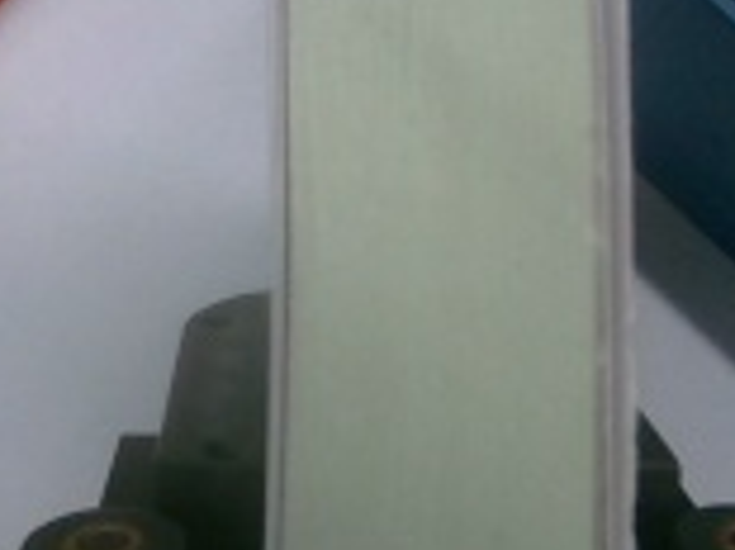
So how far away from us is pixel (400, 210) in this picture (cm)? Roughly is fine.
About 7 centimetres
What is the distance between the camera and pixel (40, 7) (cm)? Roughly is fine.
About 30 centimetres
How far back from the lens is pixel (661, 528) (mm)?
About 80 millimetres
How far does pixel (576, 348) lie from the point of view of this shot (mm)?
About 67 millimetres
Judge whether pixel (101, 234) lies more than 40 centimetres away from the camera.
No
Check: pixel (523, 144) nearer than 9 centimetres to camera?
Yes
